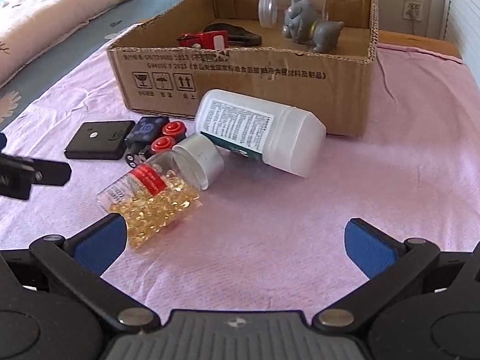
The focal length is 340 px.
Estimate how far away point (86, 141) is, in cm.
31.5
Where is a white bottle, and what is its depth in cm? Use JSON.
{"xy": [284, 136], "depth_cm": 21.8}
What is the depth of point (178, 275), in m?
0.206
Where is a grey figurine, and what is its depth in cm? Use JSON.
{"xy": [302, 25], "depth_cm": 37.3}
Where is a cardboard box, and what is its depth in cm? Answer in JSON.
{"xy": [160, 77], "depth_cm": 31.3}
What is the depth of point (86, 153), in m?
0.306
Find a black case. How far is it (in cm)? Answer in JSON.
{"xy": [97, 141], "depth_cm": 31.4}
